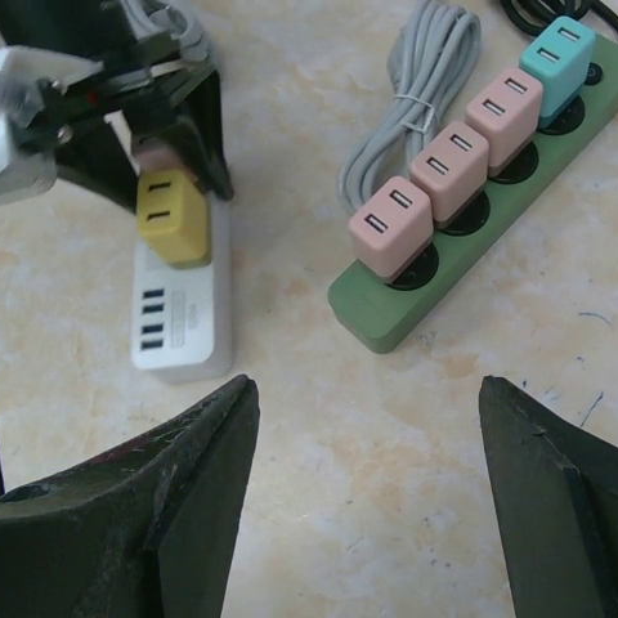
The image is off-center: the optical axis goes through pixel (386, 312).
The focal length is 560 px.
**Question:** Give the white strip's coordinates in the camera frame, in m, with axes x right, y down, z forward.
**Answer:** [-0.117, 0.009, 0.317]

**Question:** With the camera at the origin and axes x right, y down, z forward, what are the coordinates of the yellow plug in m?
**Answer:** [-0.110, -0.050, 0.288]

